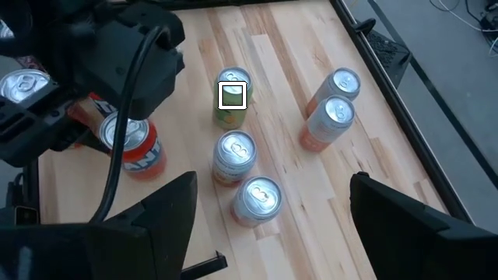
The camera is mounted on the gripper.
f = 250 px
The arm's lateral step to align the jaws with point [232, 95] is 4.5 centimetres to the left.
